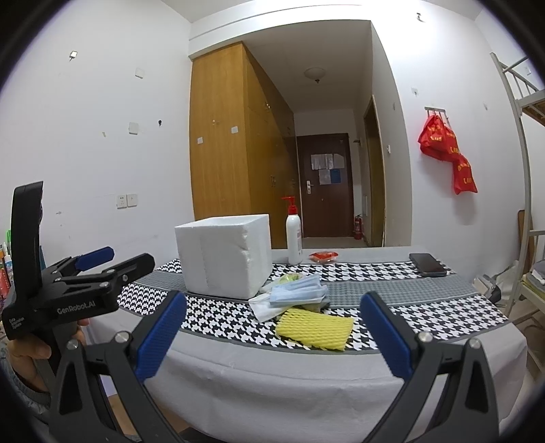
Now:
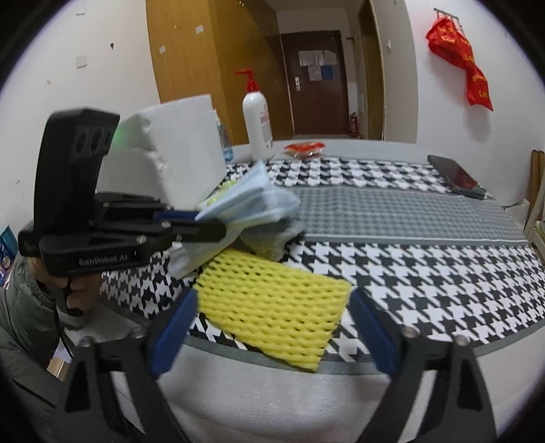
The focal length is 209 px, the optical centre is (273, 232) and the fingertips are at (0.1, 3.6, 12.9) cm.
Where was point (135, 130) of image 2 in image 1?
[237, 234]
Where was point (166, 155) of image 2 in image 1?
[252, 253]
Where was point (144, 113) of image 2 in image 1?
[245, 226]
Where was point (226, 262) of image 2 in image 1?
[293, 312]
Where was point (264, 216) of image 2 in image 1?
[311, 297]
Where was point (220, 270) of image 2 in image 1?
[290, 315]
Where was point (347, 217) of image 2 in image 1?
[353, 297]
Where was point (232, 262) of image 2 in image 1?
[296, 311]
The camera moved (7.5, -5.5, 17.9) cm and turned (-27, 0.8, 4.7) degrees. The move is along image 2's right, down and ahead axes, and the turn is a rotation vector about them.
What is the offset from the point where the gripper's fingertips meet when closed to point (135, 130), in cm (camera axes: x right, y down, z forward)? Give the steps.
In image 1: (237, 234)
Lens distortion: too large to triangulate
Depth by eye ≈ 17.7 cm
Right of the camera ≈ -15.5 cm
Down from the camera ≈ -11.5 cm
From the fingertips = (right, down, depth) - fingertips = (-15.5, -11.5, 17.7) - (0.1, 3.6, 12.9) = (-15.6, -15.1, 4.8) cm
Would closing now pinch that exact spot? no
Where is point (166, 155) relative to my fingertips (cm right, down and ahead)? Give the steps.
In image 1: (252, 253)
Lens distortion: too large to triangulate
Depth by eye ≈ 21.7 cm
Right of the camera ≈ -12.9 cm
Down from the camera ≈ -9.3 cm
From the fingertips = (right, down, depth) - fingertips = (-12.9, -9.3, 21.7) - (0.1, 3.6, 12.9) = (-13.0, -12.9, 8.8) cm
Would closing now pinch that exact spot? no
